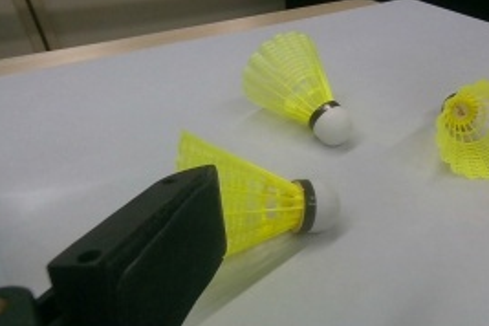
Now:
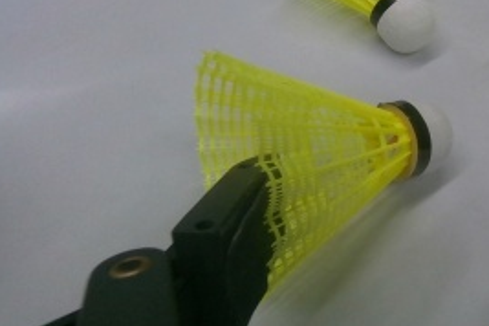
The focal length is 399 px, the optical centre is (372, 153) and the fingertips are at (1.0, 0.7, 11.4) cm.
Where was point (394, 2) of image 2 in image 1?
[323, 112]
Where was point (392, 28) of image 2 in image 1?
[323, 129]
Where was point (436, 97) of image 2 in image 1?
[355, 172]
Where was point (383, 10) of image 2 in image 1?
[317, 118]
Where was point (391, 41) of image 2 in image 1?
[323, 138]
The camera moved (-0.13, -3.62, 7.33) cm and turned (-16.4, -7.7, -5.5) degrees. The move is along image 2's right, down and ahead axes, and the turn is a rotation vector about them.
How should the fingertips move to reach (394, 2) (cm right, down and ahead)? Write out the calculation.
In image 1: (323, 112)
Lens distortion: small
With the camera's turn undone = (323, 112) rotated by (16.4, 7.7, 5.5) degrees = (386, -12)
Disparity in y = -12 - 2 = -14 px
Pixels from centre = -12 - 153 = -165 px
Depth = (focal length × move down - pixels from centre × move ahead) / disparity = (399 × (-3.62) - (-165) × 7.33) / (-14) = (-1444.38 - (-1209.45)) / (-14) = -234.93 / (-14) = 16.8 cm
Right of the camera = (x - centre x) × depth / focal length = (394 - 372) × 16.8 / 399 = 0.9 cm
Down from the camera = (y - centre y) × depth / focal length = (2 - 153) × 16.8 / 399 = -6.4 cm
Offset = (right, down, depth) - fingertips = (0.9, -6.4, 16.8) - (1.0, 0.7, 11.4) = (-0.1, -7.1, 5.4) cm
Between the fingers? no
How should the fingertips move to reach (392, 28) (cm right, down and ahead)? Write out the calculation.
In image 1: (323, 129)
Lens distortion: small
With the camera's turn undone = (323, 129) rotated by (16.4, 7.7, 5.5) degrees = (384, 7)
Disparity in y = 7 - 28 = -21 px
Pixels from centre = 7 - 153 = -146 px
Depth = (focal length × move down - pixels from centre × move ahead) / disparity = (399 × (-3.62) - (-146) × 7.33) / (-21) = (-1444.38 - (-1070.18)) / (-21) = -374.2 / (-21) = 17.8 cm
Right of the camera = (x - centre x) × depth / focal length = (392 - 372) × 17.8 / 399 = 0.9 cm
Down from the camera = (y - centre y) × depth / focal length = (28 - 153) × 17.8 / 399 = -5.6 cm
Offset = (right, down, depth) - fingertips = (0.9, -5.6, 17.8) - (1.0, 0.7, 11.4) = (-0.1, -6.3, 6.4) cm
Between the fingers? no
